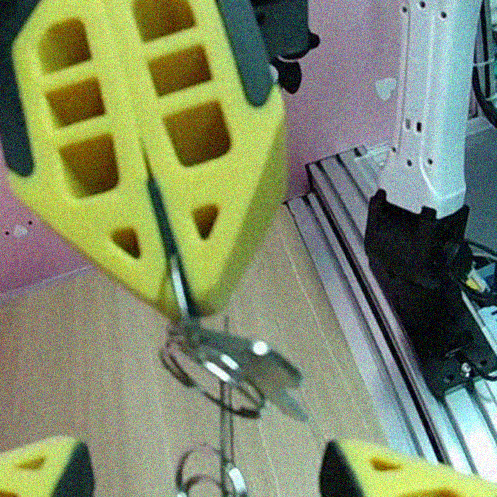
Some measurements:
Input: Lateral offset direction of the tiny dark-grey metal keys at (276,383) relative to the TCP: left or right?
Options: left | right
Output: right
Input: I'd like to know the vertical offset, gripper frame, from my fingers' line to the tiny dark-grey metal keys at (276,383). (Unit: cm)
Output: 1.5 centimeters up
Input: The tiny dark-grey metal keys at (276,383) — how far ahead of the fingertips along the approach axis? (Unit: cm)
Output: 0.7 centimeters
